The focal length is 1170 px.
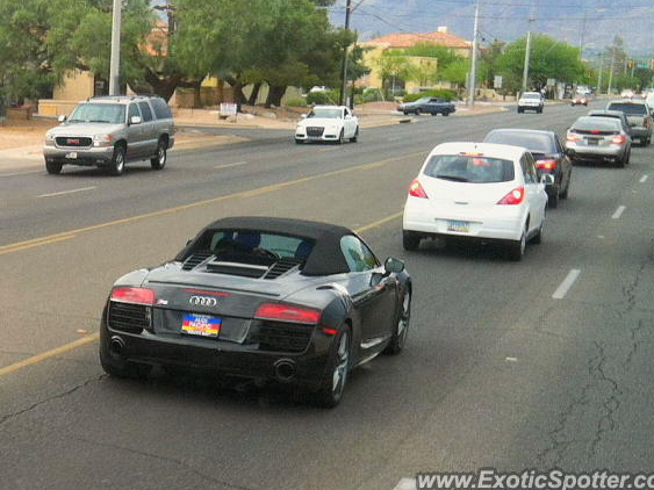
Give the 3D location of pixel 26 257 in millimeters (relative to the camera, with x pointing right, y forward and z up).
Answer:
(-3877, 15050, -157)

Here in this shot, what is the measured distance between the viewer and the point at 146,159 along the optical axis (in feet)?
103

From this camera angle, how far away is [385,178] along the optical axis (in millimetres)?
30885

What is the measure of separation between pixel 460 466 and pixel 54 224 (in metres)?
12.7

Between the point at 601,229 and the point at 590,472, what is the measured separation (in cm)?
1452

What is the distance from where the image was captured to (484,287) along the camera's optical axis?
14.4 metres

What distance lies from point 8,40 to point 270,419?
4244 cm

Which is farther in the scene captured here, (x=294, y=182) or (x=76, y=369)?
(x=294, y=182)

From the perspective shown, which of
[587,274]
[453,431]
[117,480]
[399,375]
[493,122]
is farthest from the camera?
[493,122]

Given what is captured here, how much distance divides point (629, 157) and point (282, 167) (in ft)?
42.1

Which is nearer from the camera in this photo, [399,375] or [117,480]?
[117,480]

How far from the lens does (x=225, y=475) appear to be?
6.81 metres

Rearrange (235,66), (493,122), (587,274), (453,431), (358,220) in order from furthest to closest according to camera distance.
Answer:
(493,122) → (235,66) → (358,220) → (587,274) → (453,431)

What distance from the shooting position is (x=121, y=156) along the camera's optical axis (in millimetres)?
29825

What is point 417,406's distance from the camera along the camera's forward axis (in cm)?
863

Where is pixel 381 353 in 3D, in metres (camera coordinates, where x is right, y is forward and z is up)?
(0.48, 10.38, -0.96)

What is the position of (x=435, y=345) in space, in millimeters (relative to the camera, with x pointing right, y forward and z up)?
(1001, 10827, -931)

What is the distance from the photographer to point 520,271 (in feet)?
52.4

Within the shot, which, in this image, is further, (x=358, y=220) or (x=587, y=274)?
(x=358, y=220)

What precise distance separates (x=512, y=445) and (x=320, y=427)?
1293mm

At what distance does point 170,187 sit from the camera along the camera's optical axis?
26.3 m

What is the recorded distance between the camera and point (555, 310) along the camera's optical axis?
13015 mm

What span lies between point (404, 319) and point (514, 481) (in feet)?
12.0
